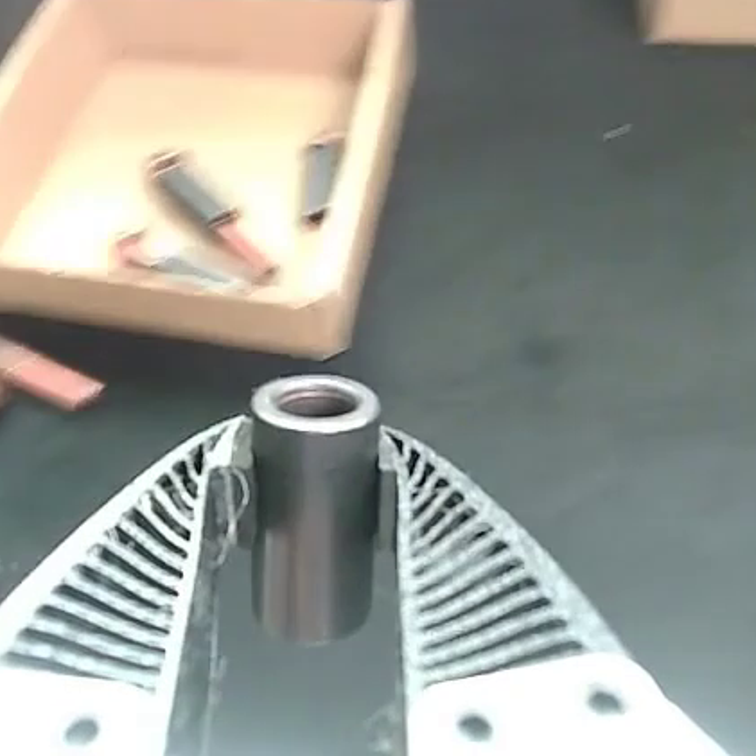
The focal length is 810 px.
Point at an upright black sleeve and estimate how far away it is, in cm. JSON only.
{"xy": [311, 487], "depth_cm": 11.8}
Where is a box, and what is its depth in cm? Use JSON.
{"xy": [176, 162], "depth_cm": 34.3}
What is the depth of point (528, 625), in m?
0.087
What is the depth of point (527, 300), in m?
0.308
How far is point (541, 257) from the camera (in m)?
0.318
